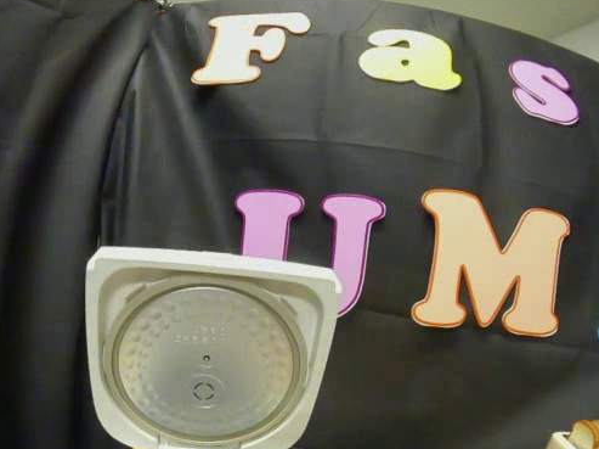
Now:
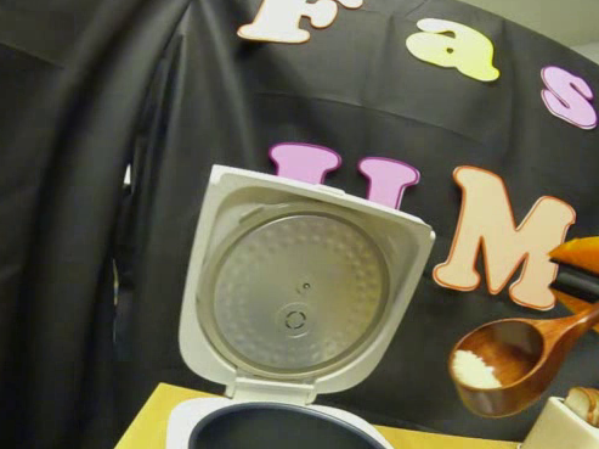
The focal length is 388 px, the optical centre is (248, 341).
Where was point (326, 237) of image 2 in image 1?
[217, 308]
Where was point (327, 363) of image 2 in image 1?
[250, 429]
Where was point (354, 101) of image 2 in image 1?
[310, 136]
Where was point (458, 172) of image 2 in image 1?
[427, 197]
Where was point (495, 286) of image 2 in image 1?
[484, 318]
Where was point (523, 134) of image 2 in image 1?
[497, 143]
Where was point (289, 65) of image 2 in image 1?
[243, 106]
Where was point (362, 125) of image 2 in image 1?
[322, 161]
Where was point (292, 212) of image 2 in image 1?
[175, 287]
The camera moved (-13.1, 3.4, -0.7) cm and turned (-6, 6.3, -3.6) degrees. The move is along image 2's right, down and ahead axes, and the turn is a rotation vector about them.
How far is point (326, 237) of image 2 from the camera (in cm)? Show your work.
In image 1: (217, 308)
Lens distortion: too large to triangulate
Depth by eye ≈ 33.3 cm
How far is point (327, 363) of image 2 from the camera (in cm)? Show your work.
In image 1: (250, 429)
Lens distortion: too large to triangulate
Depth by eye ≈ 40.8 cm
